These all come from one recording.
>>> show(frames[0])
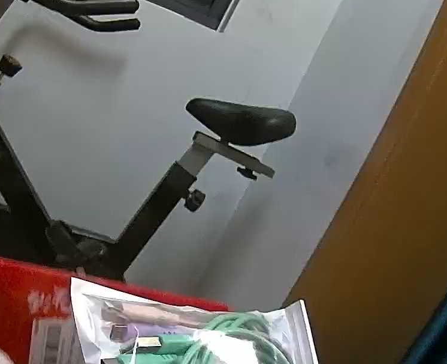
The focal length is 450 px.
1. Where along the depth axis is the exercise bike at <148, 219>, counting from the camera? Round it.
40 inches
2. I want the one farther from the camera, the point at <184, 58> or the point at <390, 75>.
The point at <184, 58>
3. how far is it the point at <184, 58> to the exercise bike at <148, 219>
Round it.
19 inches
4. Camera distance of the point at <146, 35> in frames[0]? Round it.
47 inches
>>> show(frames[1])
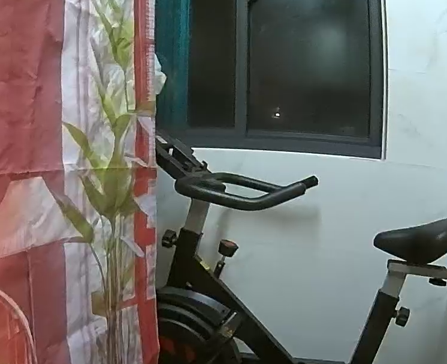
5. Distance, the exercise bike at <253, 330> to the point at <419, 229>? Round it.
22 inches
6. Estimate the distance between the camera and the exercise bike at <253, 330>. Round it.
49 inches
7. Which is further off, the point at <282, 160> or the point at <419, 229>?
The point at <282, 160>
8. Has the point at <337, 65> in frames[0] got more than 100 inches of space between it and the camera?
Nope
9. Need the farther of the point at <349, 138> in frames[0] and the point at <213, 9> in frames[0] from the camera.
The point at <213, 9> in frames[0]
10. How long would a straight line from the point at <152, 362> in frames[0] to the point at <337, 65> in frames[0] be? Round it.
44 inches
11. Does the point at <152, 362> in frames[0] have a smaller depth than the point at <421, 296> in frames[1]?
Yep
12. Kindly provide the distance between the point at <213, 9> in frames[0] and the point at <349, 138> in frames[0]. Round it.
25 inches
